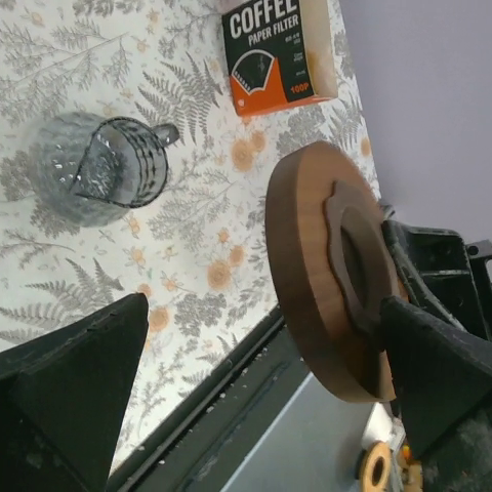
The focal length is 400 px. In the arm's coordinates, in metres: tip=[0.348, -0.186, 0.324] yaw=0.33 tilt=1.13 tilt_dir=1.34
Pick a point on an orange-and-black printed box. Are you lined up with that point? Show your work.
Orange-and-black printed box: at (279, 45)
Where the gripper would land if it went straight down: (260, 301)
Offset right in the picture: about 0.255 m
Offset up in the picture: about 0.267 m
Picture right, in the arm's axes = (cos(yaw), sin(yaw)) = (cos(0.33), sin(0.33)) = (0.946, 0.324)
Picture up, in the arm's axes = (-sin(yaw), cos(yaw)) = (-0.324, 0.946)
Move = offset right * picture right + offset up * picture up = 0.255 * (0.946, 0.324) + 0.267 * (-0.324, 0.946) = (0.155, 0.335) m
New position = tip + move = (0.348, -0.186) + (0.155, 0.335) = (0.503, 0.149) m
Length of the move = sqrt(0.155^2 + 0.335^2) = 0.369 m
Lined up (within 0.02 m)? 0.369 >= 0.02, so no
